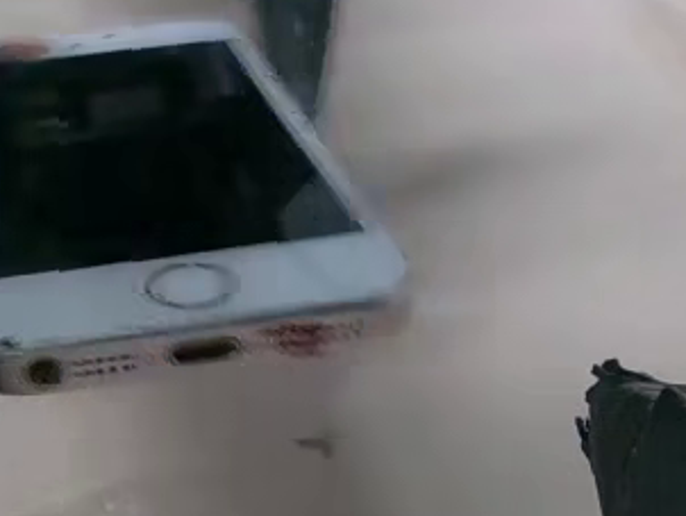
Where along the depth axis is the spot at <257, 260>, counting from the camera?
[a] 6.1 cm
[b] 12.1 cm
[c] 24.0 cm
[b] 12.1 cm

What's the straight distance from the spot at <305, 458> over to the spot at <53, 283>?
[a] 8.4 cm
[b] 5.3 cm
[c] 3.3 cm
[a] 8.4 cm

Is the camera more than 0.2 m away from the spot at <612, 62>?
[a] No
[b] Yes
[b] Yes

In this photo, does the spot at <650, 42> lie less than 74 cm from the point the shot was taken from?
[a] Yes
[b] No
[a] Yes

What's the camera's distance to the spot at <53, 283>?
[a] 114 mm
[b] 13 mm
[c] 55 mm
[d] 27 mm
[a] 114 mm

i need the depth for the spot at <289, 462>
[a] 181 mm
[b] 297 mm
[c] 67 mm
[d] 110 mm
[a] 181 mm

